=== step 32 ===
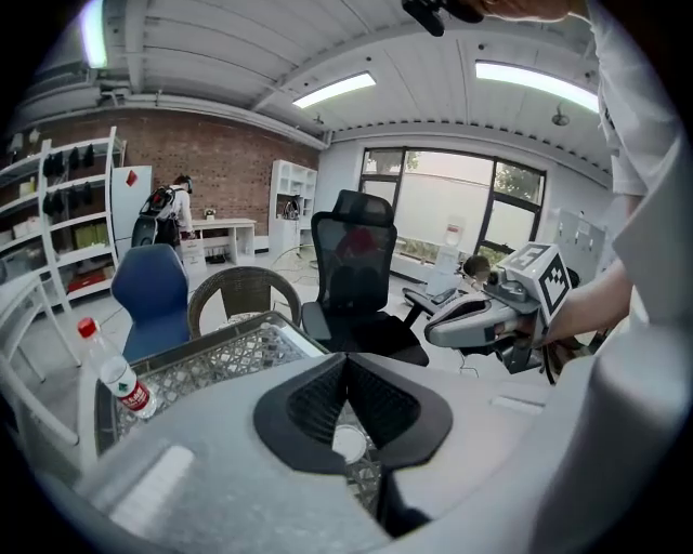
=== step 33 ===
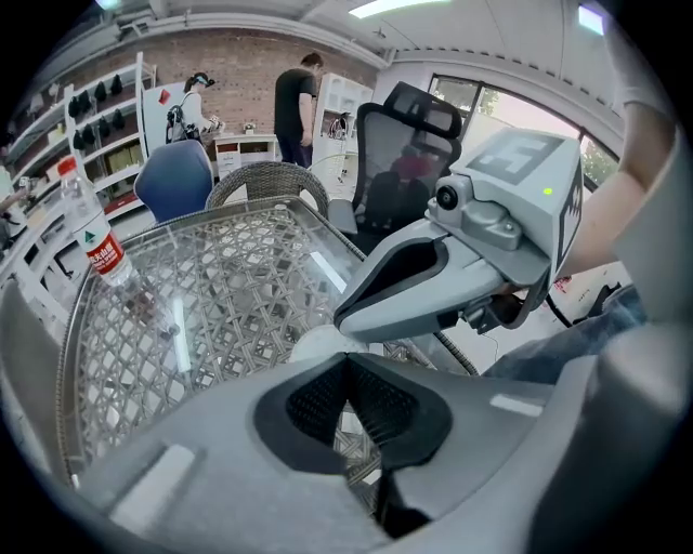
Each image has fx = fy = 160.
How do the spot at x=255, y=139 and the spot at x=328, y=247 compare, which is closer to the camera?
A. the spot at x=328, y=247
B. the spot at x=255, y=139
A
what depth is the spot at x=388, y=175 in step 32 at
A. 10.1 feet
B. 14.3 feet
A
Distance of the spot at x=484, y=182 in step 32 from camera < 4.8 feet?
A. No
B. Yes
A
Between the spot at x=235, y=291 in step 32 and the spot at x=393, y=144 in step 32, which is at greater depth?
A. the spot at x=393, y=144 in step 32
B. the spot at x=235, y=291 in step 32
A
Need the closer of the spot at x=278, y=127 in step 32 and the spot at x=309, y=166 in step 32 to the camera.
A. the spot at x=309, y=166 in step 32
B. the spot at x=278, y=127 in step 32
B
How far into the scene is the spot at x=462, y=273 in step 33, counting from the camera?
0.3 feet
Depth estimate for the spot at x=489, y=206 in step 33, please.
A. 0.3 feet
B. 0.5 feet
A
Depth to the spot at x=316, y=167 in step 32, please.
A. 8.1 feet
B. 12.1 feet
B
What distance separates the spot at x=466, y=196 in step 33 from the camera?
0.3 feet
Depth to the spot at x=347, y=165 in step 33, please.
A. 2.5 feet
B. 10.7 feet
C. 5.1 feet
B
